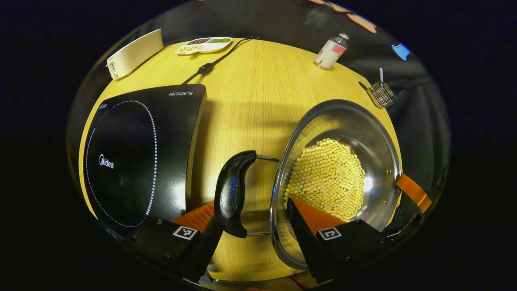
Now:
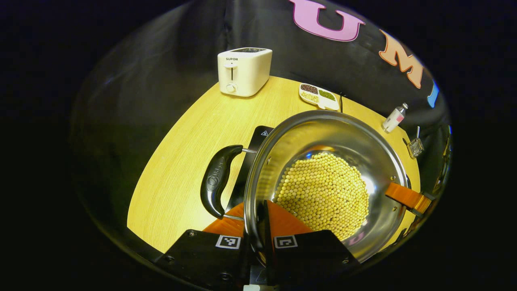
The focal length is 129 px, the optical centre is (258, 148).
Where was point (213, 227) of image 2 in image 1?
on the gripper
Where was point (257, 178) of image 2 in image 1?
moved
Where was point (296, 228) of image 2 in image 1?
on the gripper
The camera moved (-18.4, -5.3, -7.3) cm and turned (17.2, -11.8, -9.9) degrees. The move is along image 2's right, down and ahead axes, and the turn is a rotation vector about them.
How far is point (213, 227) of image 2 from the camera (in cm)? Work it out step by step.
In image 1: it moves with the camera, so can't triangulate
Estimated depth ≈ 7.9 cm
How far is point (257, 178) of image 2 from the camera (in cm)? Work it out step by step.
In image 1: it moved, so can't triangulate
Estimated depth ≈ 11.0 cm
